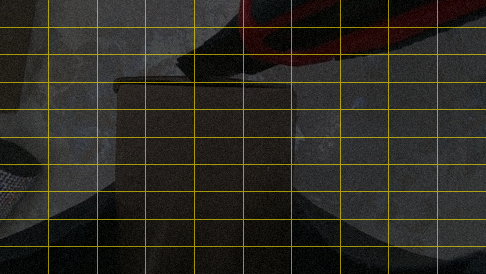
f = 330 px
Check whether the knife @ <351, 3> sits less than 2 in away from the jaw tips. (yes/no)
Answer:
no
